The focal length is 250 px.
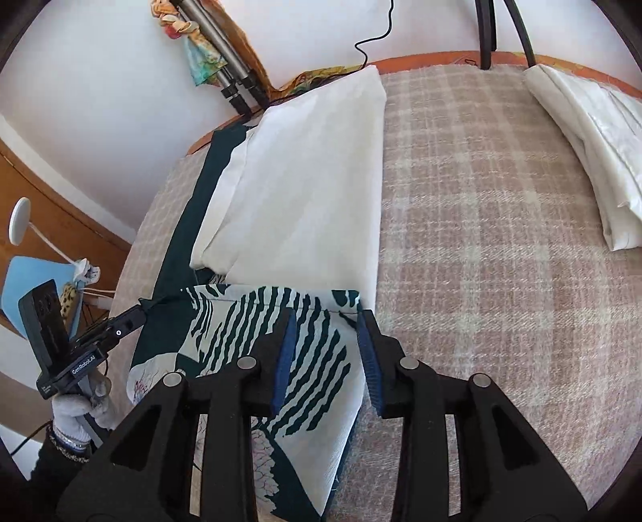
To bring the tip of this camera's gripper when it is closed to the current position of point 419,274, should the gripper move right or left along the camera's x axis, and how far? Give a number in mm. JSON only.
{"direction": "right", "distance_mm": 53}

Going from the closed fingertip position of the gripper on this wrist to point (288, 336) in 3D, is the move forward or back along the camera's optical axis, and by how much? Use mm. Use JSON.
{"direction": "back", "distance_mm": 31}

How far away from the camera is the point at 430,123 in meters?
0.181

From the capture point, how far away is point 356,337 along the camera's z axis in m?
0.125

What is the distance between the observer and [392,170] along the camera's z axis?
0.175 meters

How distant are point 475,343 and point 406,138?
16.5 centimetres

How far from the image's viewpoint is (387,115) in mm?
211

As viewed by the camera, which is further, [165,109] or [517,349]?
[165,109]

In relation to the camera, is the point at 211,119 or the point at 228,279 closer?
the point at 228,279

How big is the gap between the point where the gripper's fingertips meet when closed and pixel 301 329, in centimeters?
1.9

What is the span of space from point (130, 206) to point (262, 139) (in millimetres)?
1250

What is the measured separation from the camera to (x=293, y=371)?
0.426 feet

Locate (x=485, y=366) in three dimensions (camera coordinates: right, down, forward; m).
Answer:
(0.079, 0.055, 0.093)

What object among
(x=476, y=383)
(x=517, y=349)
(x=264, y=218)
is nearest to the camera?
(x=476, y=383)

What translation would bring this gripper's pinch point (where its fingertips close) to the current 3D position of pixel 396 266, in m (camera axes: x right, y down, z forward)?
(0.042, -0.029, 0.011)

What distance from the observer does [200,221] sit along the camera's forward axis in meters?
0.255

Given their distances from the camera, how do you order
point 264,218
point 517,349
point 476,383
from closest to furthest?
point 476,383
point 517,349
point 264,218

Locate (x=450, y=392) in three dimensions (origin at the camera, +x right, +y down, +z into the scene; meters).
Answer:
(0.041, 0.044, 0.063)

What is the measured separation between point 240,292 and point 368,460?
0.137m

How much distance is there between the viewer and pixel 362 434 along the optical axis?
10.3cm

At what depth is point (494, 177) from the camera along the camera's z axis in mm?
132

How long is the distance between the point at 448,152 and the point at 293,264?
143 mm

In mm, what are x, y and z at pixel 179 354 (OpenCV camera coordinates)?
(-122, 87, 175)

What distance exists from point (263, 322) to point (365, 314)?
71 mm

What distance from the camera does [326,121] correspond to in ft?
0.772

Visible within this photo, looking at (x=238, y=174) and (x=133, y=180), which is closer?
(x=238, y=174)

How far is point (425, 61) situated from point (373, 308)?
0.340 m
